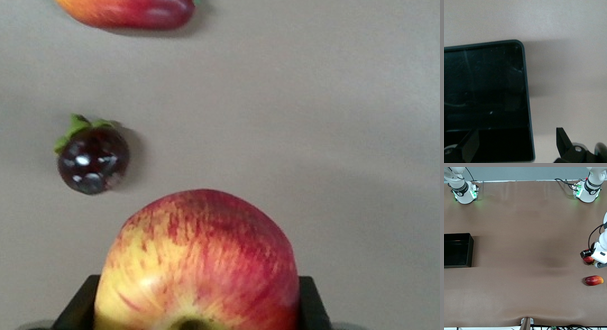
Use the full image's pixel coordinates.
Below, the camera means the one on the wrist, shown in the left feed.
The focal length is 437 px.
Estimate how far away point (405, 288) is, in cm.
42.4
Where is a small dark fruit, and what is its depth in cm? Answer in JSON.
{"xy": [92, 157], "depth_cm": 35.7}
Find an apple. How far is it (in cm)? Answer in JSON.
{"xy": [197, 302], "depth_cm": 12.7}
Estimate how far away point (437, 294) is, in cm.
42.5
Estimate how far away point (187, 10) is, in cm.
34.3
